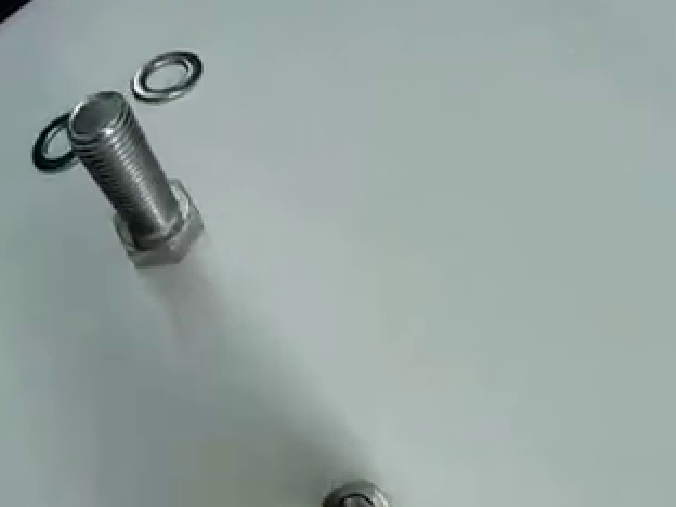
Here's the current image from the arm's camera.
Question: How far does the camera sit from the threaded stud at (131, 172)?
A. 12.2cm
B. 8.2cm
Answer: A

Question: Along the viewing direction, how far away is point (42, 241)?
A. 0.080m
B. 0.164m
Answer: B

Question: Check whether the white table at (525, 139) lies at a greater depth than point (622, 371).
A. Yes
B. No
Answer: A

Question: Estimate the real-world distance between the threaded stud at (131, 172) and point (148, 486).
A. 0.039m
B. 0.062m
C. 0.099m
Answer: C

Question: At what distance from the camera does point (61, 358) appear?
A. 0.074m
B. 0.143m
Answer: B

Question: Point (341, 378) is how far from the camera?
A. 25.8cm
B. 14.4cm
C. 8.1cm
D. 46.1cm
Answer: B

